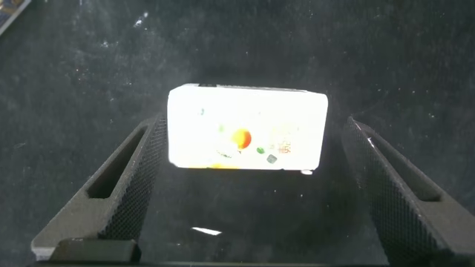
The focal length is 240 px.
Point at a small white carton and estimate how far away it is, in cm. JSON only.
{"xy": [249, 128], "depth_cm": 11.9}
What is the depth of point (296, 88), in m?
0.157
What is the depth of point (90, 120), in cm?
15.2
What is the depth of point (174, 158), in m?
0.122
